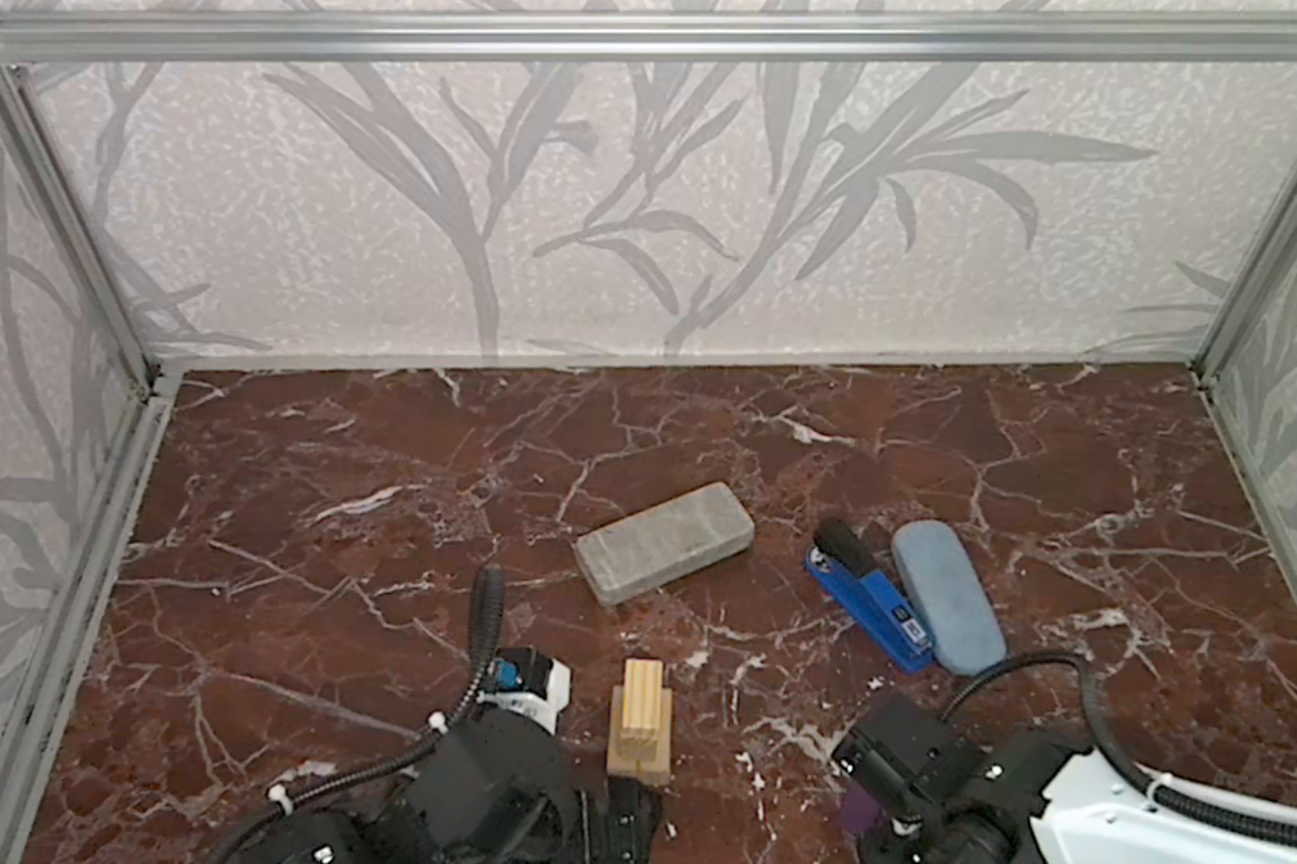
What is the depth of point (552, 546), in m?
1.088
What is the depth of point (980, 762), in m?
0.653
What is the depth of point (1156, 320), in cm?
124.9
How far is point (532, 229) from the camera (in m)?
1.151
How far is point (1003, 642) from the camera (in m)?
1.005
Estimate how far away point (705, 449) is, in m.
1.168
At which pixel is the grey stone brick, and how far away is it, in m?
(712, 524), 1.066 m
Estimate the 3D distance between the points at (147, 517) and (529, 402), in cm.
39.9
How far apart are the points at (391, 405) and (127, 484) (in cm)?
28.0
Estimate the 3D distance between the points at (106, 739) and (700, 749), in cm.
50.6
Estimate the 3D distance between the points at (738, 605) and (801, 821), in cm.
21.2
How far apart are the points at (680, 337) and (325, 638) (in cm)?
51.0
